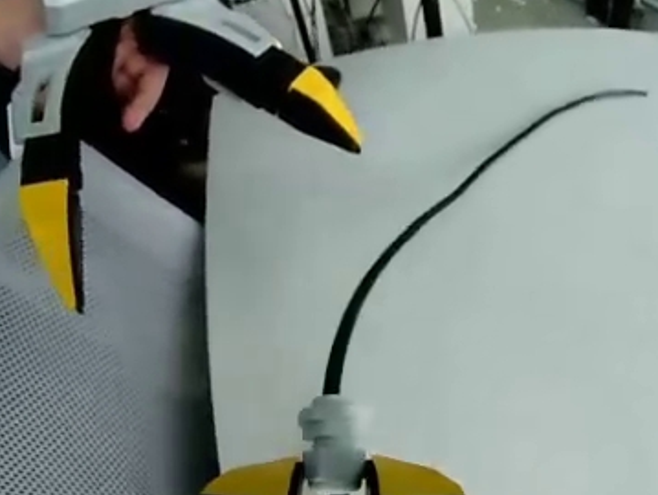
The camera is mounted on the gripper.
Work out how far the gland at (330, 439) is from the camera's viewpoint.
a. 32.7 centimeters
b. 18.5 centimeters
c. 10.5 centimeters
c

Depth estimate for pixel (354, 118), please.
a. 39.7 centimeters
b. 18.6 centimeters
a

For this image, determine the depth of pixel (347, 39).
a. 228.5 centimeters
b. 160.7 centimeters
a

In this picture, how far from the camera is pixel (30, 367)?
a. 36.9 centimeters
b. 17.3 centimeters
b

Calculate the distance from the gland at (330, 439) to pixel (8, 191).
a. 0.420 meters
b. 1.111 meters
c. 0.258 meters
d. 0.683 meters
c

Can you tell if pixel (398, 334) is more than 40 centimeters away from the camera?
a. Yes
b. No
b

